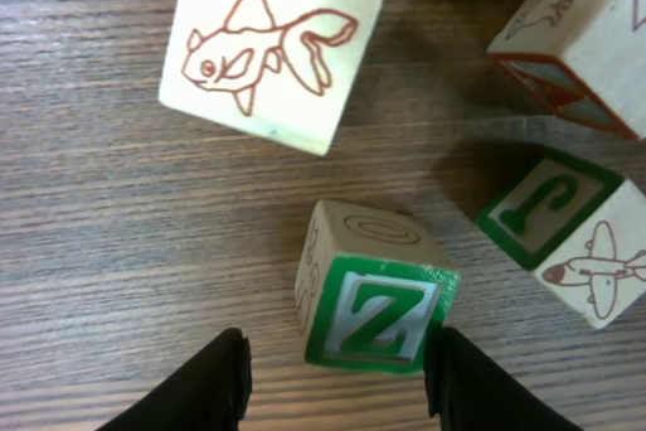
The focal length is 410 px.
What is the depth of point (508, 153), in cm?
11.5
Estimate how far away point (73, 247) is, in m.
0.11
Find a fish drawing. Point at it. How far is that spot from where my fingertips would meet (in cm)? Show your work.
Where the fingertips would meet: pixel (340, 349), depth ~ 9.5 cm
Fish drawing: pixel (257, 45), depth ~ 6.6 cm
Forward = object depth - fingertip depth = 6.6 - 9.5 = -2.9 cm
Right of the fingertips ~ -1.3 cm
Down from the fingertips ~ -6.0 cm
Total distance = sqrt(forward**2 + right**2 + down**2) = sqrt((-2.9)**2 + (-1.3)**2 + (-6.0)**2) = 6.8 cm
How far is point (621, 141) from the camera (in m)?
0.12
